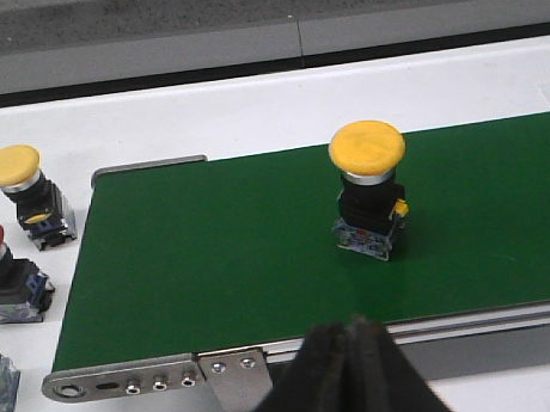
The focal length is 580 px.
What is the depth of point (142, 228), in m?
0.366
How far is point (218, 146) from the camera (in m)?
0.515
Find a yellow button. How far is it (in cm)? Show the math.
Pixel: (366, 147)
Edges: (329, 148), (404, 148)
Apparent size = 404 - 329 = 75 px
Real size ~ 3.8 cm
Depth = focal length * real size / apparent size = 580 * 3.8 / 75 = 29.4 cm
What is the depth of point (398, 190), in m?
0.318
